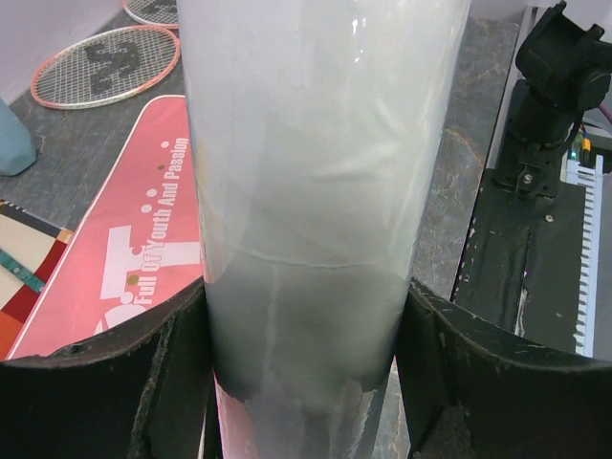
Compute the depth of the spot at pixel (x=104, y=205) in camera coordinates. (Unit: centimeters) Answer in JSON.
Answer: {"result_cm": 43.7}
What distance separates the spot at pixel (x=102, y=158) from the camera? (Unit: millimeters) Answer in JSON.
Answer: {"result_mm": 512}
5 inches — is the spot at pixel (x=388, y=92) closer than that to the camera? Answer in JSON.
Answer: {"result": true}
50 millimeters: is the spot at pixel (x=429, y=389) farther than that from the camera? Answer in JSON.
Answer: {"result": true}
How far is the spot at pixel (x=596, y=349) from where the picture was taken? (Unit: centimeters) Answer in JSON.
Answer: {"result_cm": 34.2}
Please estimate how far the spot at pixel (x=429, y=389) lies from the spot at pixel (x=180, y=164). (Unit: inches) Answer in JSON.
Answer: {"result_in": 17.0}
